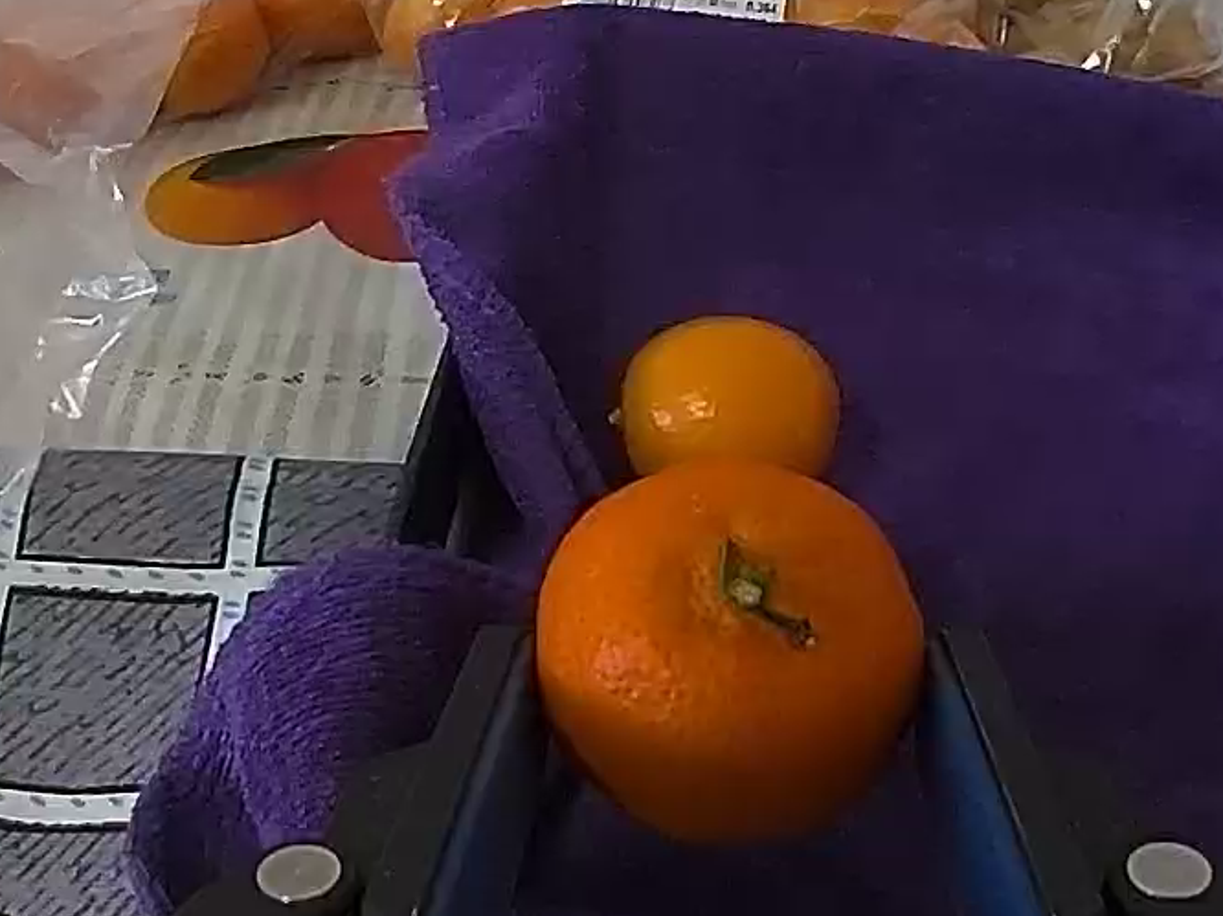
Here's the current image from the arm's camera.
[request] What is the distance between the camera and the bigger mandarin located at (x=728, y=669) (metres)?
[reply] 0.101
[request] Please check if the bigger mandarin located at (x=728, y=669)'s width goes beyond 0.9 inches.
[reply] Yep.
